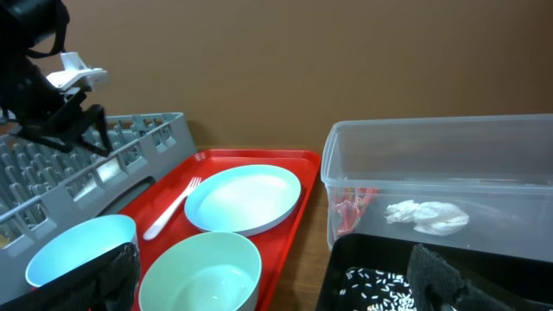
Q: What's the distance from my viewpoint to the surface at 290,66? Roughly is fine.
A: 56cm
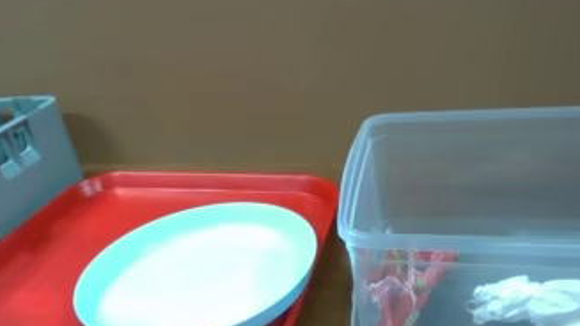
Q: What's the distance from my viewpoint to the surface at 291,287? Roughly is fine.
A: 39cm
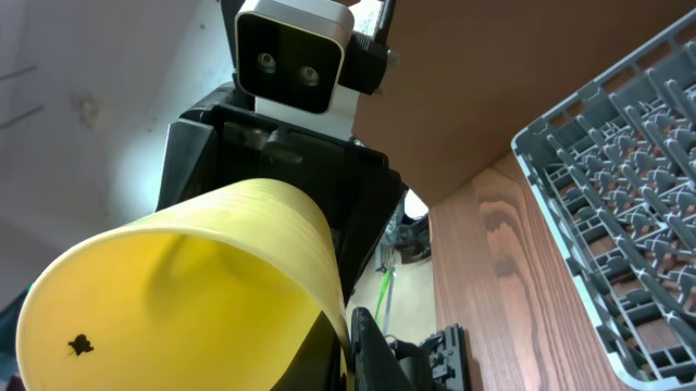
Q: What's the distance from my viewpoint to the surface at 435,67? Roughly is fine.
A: 77cm
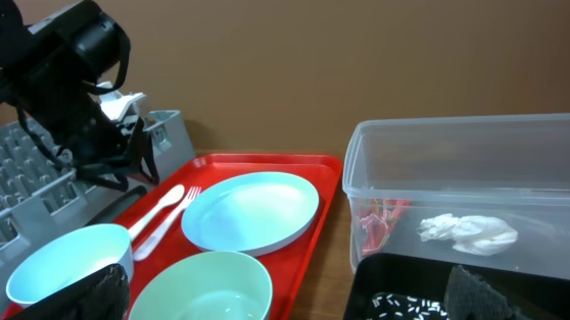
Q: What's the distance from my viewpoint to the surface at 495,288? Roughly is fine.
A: 8cm
